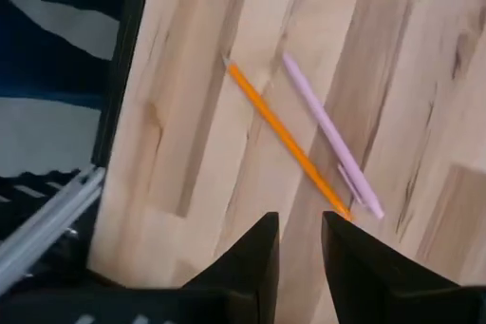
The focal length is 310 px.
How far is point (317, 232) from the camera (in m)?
0.248
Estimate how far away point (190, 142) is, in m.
0.273
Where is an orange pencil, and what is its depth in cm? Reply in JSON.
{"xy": [235, 74], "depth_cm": 25.4}
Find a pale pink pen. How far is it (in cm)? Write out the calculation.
Location: (349, 170)
Edge pixels: (283, 57), (377, 217)
Size in pixels = √((377 − 283)² + (217 − 57)²) = 186 px
Actual size ≈ 14.4 cm
Distance = focal length × actual size ÷ size in pixels = 310 × 14.4 ÷ 186 = 24.0 cm
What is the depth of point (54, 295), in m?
0.035
